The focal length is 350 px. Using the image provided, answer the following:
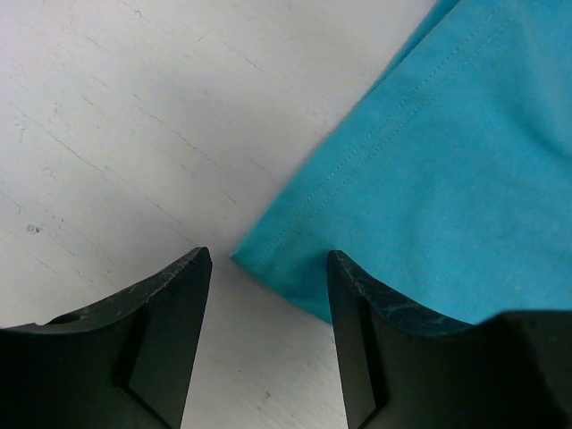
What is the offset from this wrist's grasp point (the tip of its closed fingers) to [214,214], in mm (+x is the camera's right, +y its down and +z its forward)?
(-23, -18, 7)

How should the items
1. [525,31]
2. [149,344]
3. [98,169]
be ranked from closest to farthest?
[149,344], [525,31], [98,169]

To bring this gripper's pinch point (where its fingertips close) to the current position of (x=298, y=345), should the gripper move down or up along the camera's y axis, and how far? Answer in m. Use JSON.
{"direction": "down", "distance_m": 0.042}

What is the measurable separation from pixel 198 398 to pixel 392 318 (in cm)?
12.9

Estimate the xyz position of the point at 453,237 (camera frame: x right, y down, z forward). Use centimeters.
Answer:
(7.3, 0.8, 14.5)

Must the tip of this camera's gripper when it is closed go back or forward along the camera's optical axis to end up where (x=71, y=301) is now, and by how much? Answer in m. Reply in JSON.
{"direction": "forward", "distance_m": 0.020}

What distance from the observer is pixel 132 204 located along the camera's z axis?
160 millimetres

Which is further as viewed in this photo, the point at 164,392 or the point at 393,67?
the point at 393,67

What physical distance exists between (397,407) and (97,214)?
14.8cm

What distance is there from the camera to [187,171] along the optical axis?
15.6 centimetres

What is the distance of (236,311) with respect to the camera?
16.1 cm

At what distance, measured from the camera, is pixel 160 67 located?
0.495ft

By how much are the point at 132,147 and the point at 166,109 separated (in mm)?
23

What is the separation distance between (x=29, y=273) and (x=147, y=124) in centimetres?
9.5

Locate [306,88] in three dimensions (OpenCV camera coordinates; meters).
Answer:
(0.011, -0.054, 0.146)

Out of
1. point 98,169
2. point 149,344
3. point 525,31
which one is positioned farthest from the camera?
point 98,169

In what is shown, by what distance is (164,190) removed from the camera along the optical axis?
0.517 feet

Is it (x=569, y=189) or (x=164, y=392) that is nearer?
(x=164, y=392)

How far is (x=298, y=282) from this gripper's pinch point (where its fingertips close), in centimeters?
2.0

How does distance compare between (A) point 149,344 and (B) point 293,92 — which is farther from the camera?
(B) point 293,92

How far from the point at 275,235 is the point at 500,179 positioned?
9.5 centimetres

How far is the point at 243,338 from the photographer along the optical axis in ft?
0.534

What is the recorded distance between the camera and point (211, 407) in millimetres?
168

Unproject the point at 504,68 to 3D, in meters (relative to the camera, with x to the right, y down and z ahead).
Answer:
(0.088, -0.058, 0.136)

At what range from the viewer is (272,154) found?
0.495 feet

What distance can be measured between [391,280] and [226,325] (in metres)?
0.077

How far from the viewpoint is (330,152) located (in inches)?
5.80
